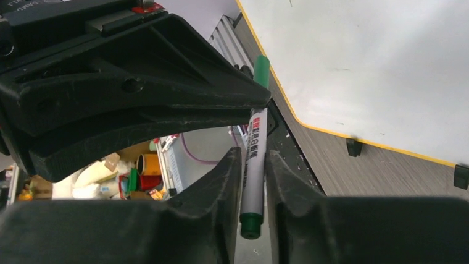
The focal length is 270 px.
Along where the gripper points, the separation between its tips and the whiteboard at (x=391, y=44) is 0.142 m.
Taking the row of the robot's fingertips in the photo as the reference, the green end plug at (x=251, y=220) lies below it.
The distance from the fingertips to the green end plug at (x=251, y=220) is 0.046 m.
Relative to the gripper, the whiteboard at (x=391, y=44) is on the right.
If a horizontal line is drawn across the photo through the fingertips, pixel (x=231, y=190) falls below it.
